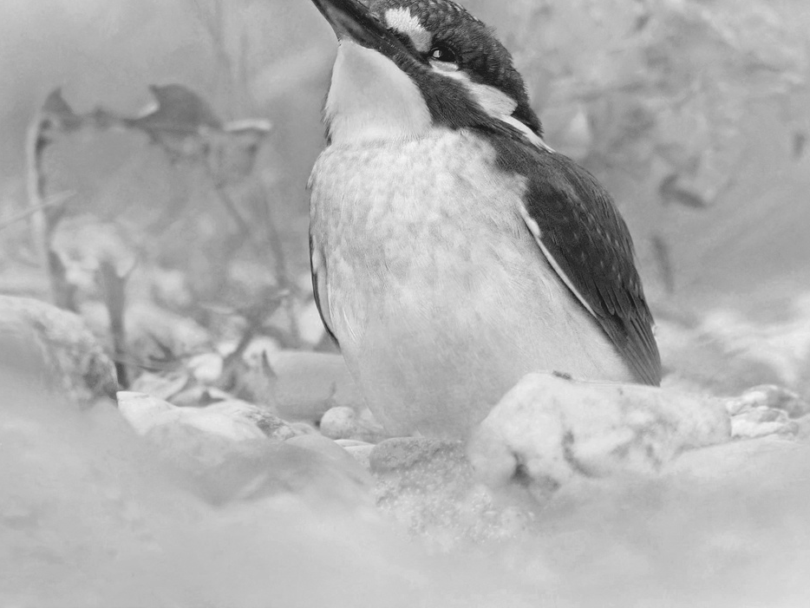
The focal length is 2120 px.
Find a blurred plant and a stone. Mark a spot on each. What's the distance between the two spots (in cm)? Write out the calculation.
Blurred plant: at (663, 64), depth ≈ 65.2 cm
Stone: at (588, 430), depth ≈ 40.8 cm
Difference across the image ≈ 10.2 cm
Depth difference = 65.2 - 40.8 = 24.4 cm
Total distance = √(difference across the image² + depth difference²) = √(10.2² + 24.4²) = 26.4 cm
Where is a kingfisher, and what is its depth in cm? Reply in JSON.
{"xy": [456, 223], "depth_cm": 44.9}
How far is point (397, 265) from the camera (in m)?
0.45
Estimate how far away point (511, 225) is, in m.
0.45
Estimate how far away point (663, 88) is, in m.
0.66
